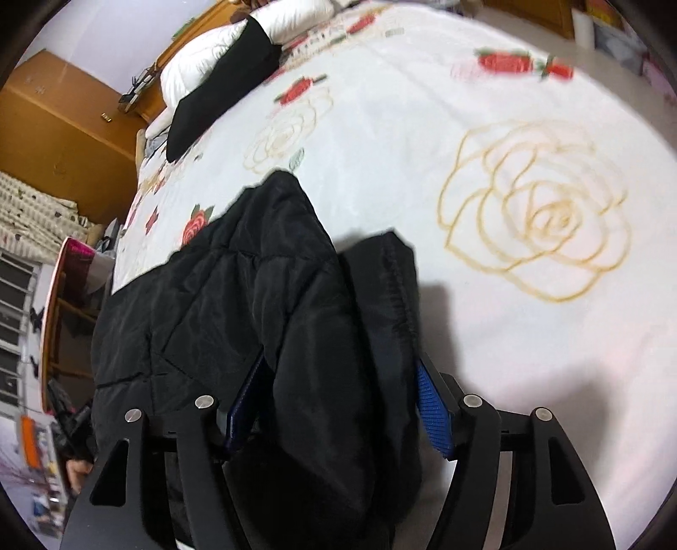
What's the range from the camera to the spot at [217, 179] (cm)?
45.5
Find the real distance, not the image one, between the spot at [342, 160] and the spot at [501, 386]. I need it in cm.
27.0
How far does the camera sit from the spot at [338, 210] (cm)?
24.9
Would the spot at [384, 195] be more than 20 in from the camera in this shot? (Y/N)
N
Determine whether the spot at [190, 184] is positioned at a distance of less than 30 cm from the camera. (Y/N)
N
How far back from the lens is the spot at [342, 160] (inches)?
10.9
